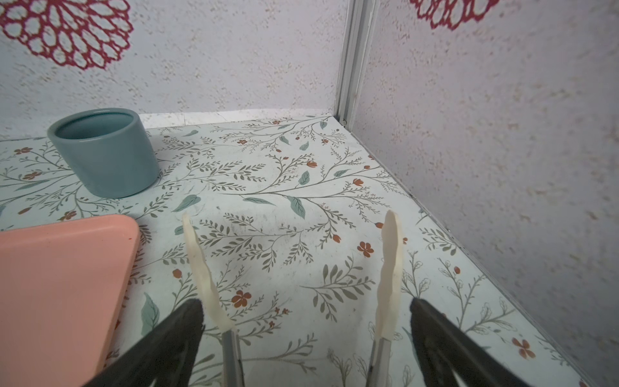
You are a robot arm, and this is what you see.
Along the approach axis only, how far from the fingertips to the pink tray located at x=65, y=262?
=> 8.1 cm.
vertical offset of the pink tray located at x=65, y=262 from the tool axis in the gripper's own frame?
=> 5.2 cm down.
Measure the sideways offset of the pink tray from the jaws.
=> 20.9 cm left.
